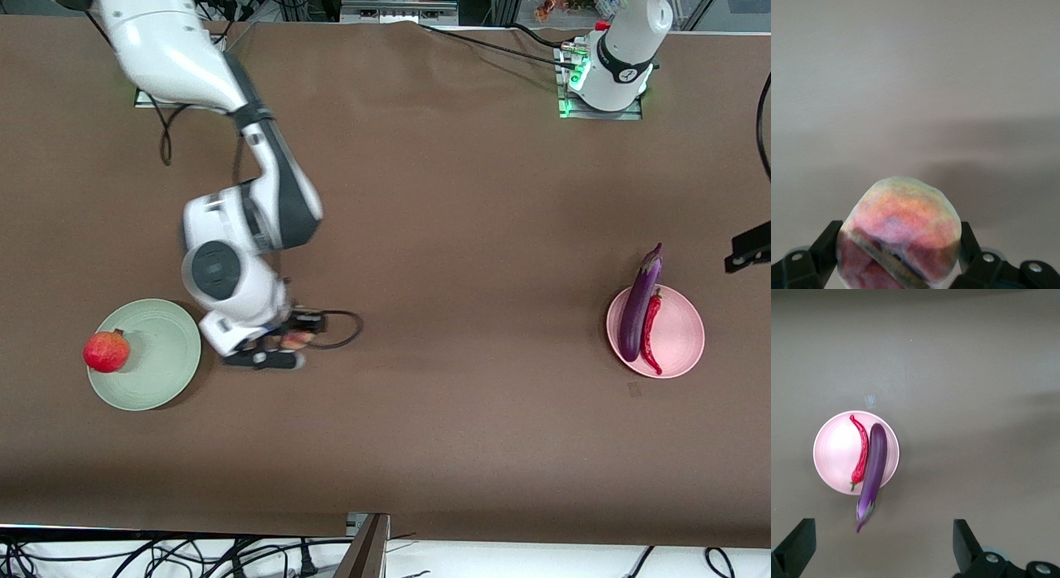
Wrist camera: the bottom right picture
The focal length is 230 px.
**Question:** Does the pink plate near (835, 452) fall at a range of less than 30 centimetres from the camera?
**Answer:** no

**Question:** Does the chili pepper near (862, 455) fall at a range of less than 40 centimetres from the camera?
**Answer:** no

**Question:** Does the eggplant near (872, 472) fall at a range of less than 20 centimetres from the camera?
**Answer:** no

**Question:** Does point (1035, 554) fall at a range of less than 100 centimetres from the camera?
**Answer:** yes

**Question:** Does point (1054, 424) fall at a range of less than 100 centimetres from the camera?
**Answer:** yes

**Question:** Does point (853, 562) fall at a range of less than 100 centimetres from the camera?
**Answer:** yes

